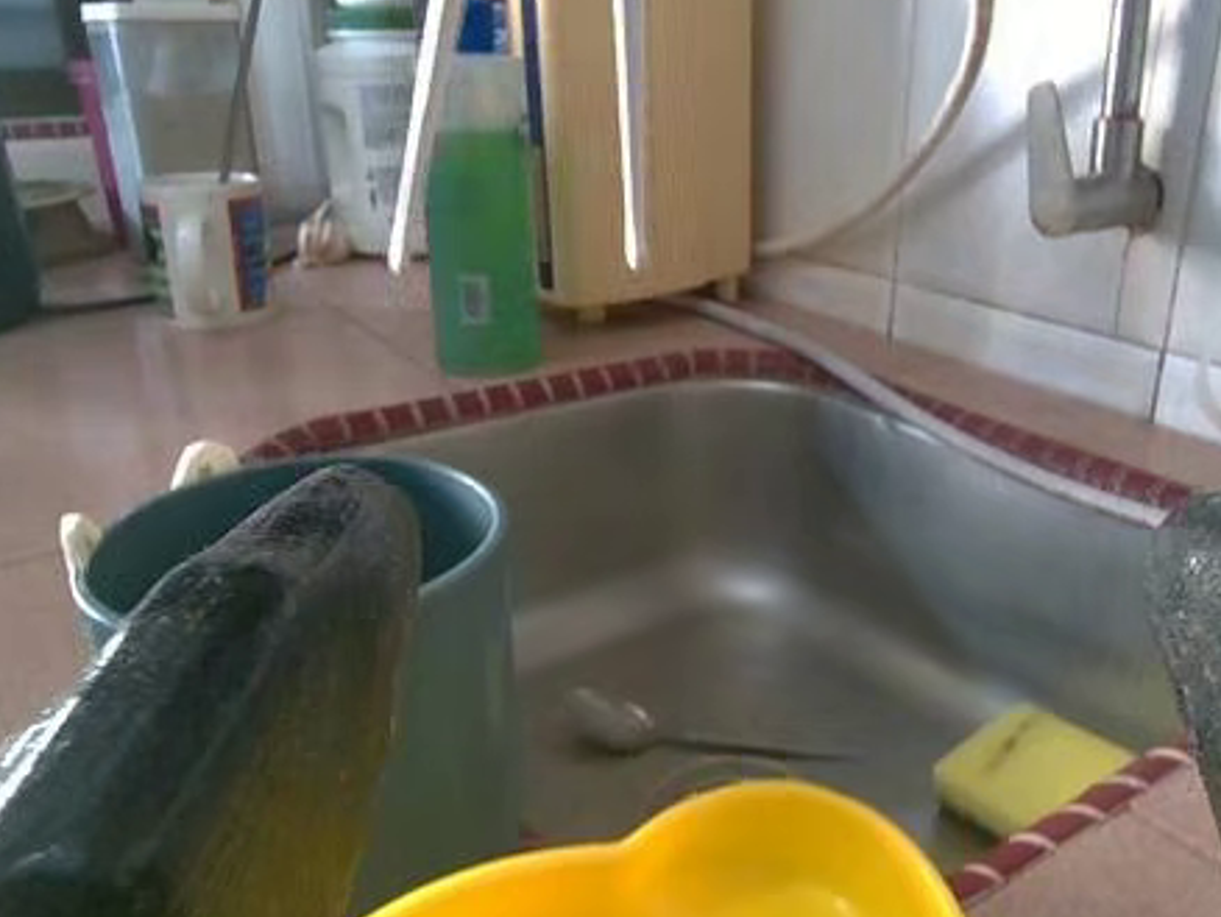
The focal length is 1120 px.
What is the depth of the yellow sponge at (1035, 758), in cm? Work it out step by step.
True span ~ 7.4 cm
Opposite edges: (955, 812), (1083, 727)
Span in pixels = sqrt((1083 - 955)**2 + (812 - 727)**2) = 154 px
Distance from the camera = focal length * true span / span in pixels = 1120 * 7.4 / 154 = 53.8 cm
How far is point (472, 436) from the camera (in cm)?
60.8
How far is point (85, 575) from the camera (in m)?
0.20
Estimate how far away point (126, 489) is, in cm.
49.5
